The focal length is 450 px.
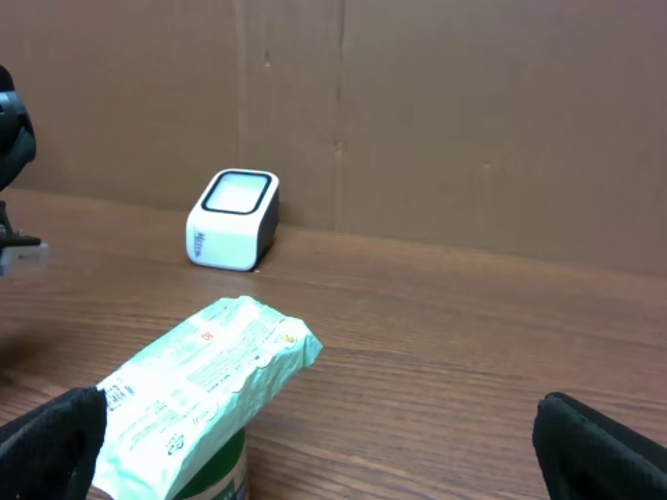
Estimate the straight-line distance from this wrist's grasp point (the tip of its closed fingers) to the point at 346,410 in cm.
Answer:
26.2

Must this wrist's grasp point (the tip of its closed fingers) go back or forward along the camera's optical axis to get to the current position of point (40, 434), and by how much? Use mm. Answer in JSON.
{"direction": "back", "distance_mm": 21}

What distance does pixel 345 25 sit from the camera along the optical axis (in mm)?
542

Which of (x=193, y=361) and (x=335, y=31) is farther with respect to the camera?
(x=335, y=31)

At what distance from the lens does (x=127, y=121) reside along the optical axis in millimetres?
677

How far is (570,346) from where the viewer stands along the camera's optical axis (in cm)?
42.4

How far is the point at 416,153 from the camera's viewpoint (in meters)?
0.581

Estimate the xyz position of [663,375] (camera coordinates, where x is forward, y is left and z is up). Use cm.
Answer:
(39.3, -28.5, -10.9)

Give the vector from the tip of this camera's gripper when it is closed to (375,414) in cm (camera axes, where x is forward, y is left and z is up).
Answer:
(24.4, -3.5, -8.9)

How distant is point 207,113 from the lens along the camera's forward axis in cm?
63.6

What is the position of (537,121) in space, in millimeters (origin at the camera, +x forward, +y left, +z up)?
(529, -237, 150)

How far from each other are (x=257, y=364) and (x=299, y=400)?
0.483 ft

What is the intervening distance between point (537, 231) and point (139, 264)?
496mm

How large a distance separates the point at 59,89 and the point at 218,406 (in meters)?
0.701

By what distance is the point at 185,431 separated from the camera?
0.595 ft

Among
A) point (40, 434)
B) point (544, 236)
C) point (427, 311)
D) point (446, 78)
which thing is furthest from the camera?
point (544, 236)

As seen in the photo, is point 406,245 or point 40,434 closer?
point 40,434

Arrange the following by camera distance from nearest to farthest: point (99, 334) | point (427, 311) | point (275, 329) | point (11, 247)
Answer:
point (275, 329) < point (11, 247) < point (99, 334) < point (427, 311)

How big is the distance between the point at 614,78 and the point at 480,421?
1.316 feet

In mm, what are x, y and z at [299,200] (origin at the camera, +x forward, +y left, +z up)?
(651, 49, 71)

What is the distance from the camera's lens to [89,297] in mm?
467

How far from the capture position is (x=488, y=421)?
0.337m

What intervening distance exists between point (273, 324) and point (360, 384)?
6.12 inches

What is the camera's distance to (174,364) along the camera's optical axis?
210mm

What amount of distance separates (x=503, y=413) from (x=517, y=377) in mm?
48

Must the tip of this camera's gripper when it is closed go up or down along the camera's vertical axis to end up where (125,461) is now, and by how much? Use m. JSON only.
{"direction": "down", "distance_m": 0.047}

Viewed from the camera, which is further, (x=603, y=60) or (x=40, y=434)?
(x=603, y=60)
